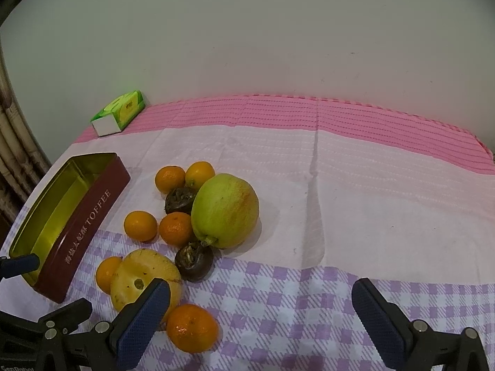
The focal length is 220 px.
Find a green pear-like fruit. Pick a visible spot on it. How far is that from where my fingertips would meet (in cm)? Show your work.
Where the fingertips would meet: at (262, 276), depth ≈ 12.9 cm
Green pear-like fruit: at (224, 214), depth ≈ 17.6 cm
Ahead = object depth - fingertip depth = 17.6 - 12.9 = 4.7 cm
Right of the fingertips ≈ -3.1 cm
Down from the fingertips ≈ -3.9 cm
Distance = sqrt(ahead^2 + right^2 + down^2) = sqrt(4.7^2 + (-3.1)^2 + (-3.9)^2) = 6.8 cm
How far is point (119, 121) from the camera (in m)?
0.406
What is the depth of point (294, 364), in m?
0.142
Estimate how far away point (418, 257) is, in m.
0.189
